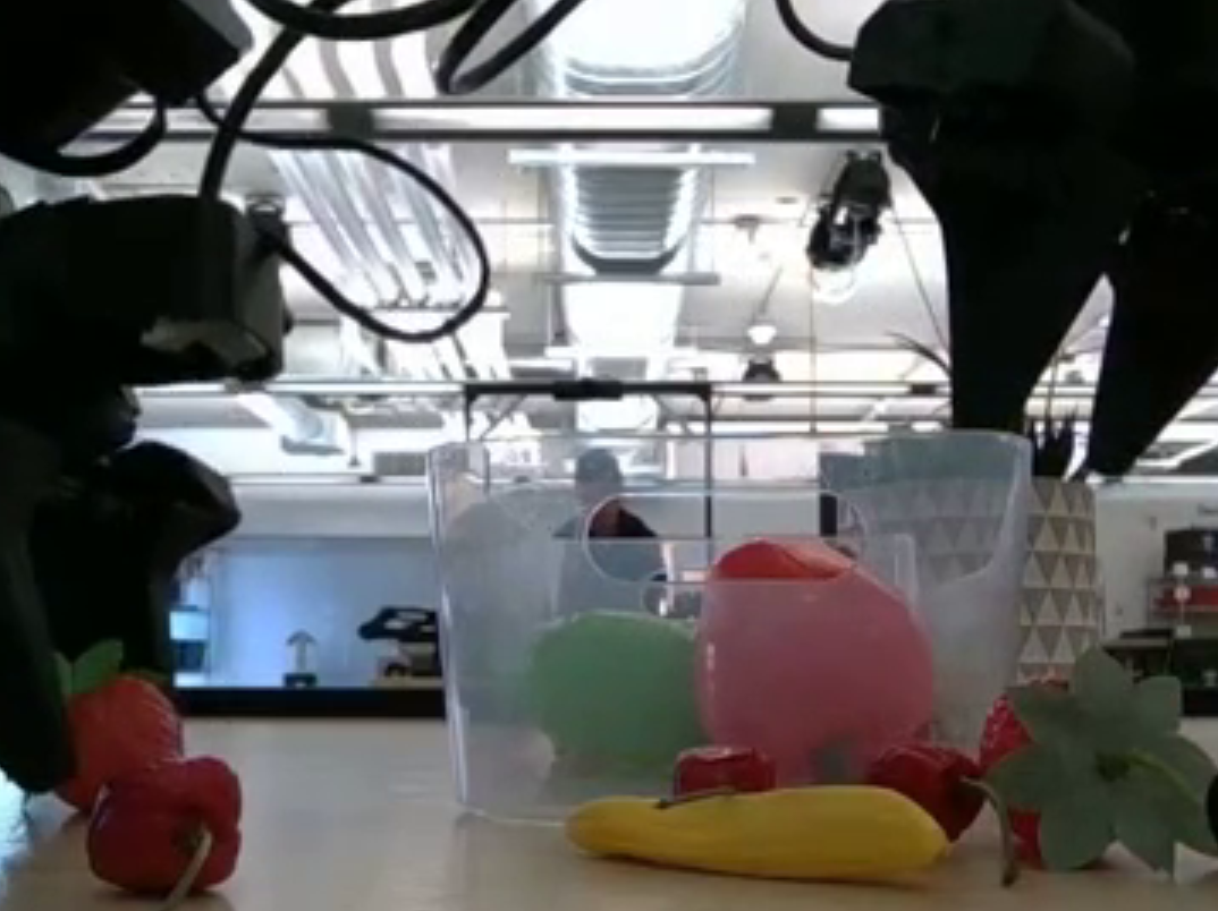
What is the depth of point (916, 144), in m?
0.354
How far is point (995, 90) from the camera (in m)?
0.233
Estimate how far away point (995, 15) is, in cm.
23.4
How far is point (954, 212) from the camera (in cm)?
28.5
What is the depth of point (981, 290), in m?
0.286
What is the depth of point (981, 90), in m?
0.235
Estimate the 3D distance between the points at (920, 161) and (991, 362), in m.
0.054
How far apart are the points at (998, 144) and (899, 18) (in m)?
0.037
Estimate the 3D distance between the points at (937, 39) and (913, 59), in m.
0.007
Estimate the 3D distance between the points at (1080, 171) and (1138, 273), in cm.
11.4
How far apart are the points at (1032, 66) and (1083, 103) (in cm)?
1.5
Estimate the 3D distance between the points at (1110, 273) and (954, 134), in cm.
10.9
